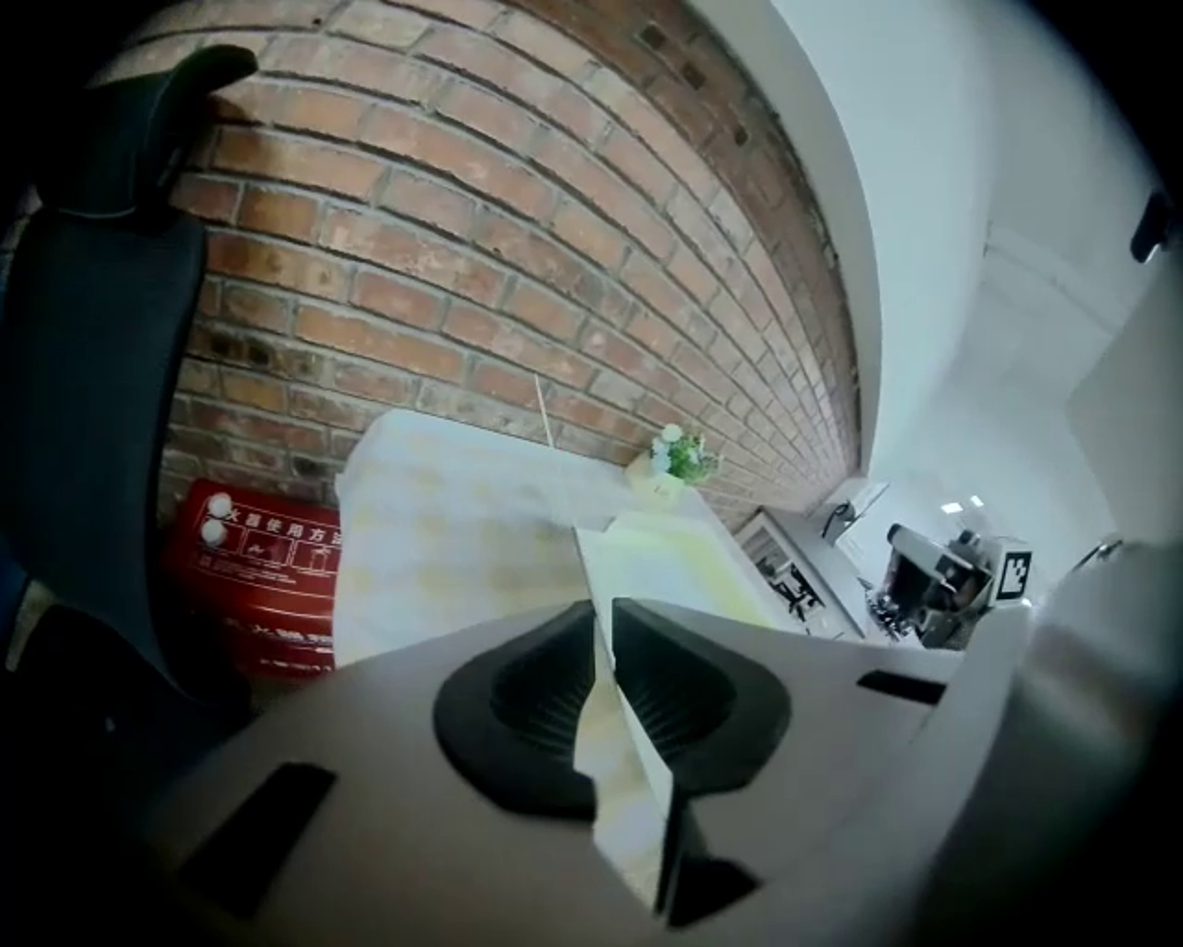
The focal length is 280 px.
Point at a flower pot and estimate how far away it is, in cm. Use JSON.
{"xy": [658, 491], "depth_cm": 57.0}
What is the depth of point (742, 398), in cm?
64.8
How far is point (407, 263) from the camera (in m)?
0.24
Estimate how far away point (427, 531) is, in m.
0.26
